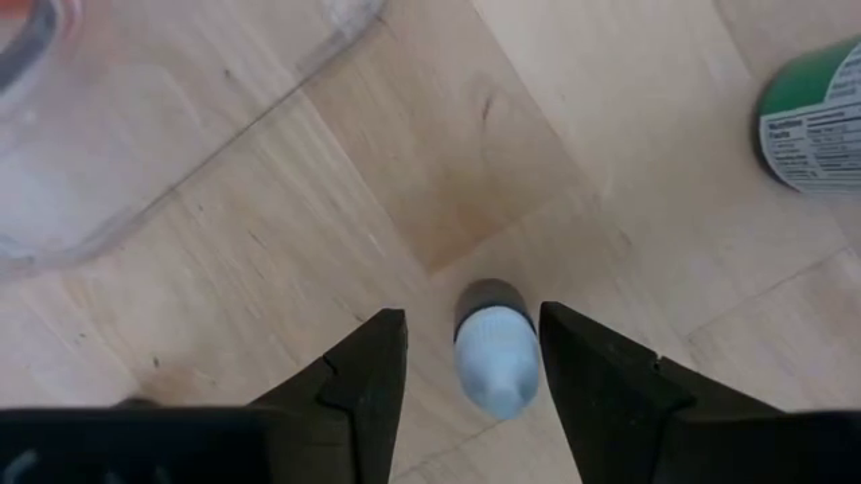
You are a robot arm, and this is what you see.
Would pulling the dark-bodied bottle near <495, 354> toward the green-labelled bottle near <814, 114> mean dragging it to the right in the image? yes
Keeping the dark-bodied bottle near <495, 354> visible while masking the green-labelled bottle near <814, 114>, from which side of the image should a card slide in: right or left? right
